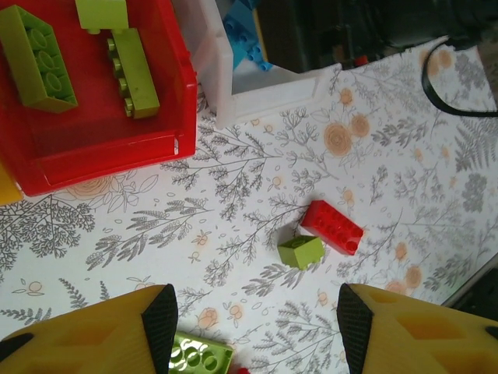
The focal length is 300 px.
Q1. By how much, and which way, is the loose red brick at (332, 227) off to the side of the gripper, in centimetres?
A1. 8.1 cm to the right

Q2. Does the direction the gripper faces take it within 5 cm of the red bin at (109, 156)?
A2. no

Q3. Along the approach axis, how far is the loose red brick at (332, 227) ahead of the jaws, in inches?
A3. 7.6 in

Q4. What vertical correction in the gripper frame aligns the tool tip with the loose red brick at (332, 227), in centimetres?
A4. 10.1 cm down

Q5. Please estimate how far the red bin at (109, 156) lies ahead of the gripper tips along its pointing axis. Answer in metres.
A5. 0.130 m

